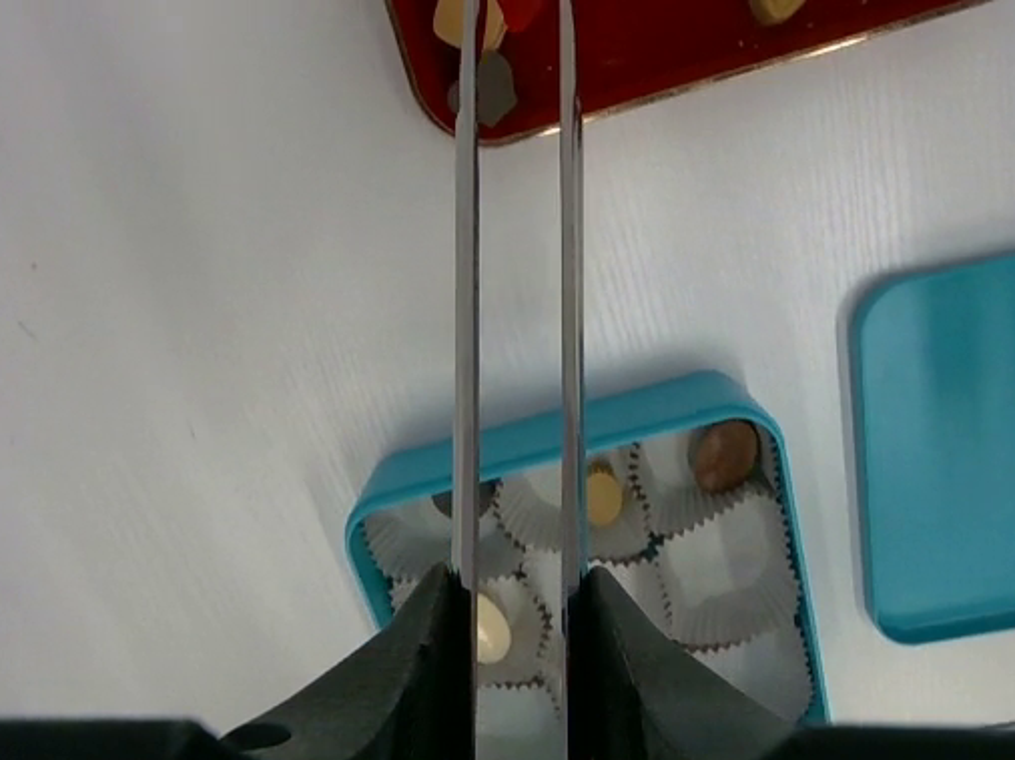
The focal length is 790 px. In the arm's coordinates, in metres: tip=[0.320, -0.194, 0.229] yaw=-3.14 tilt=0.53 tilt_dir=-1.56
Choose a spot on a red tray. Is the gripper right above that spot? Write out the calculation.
Red tray: at (644, 49)
Going straight down, the gripper lands at: (526, 362)
Offset right in the image ≈ 0.046 m
Offset up in the image ≈ 0.125 m
Image right, in the arm's axes = (cos(yaw), sin(yaw)) = (cos(-3.14), sin(-3.14)) = (-1.000, -0.002)
Image up, in the arm's axes = (-sin(yaw), cos(yaw)) = (0.002, -1.000)
Move = offset right × image right + offset up × image up = 0.046 × (-1.000, -0.002) + 0.125 × (0.002, -1.000) = (-0.046, -0.125) m
Goal = tip + move = (0.320, -0.194) + (-0.046, -0.125) = (0.274, -0.319) m
Length of the move = √((-0.046)² + (-0.125)²) = 0.133 m
Lined up (within 0.02 m)? 0.133 ≥ 0.02, so no
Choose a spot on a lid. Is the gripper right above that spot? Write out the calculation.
Lid: at (1013, 380)
Going straight down, the gripper lands at: (526, 362)
Offset right in the image ≈ 0.222 m
Offset up in the image ≈ -0.006 m
Image right, in the arm's axes = (cos(yaw), sin(yaw)) = (cos(-3.14), sin(-3.14)) = (-1.000, -0.002)
Image up, in the arm's axes = (-sin(yaw), cos(yaw)) = (0.002, -1.000)
Move = offset right × image right + offset up × image up = 0.222 × (-1.000, -0.002) + (-0.006) × (0.002, -1.000) = (-0.222, 0.006) m
Goal = tip + move = (0.320, -0.194) + (-0.222, 0.006) = (0.098, -0.188) m
Length of the move = √((-0.222)² + 0.006²) = 0.222 m
Lined up (within 0.02 m)? 0.222 ≥ 0.02, so no
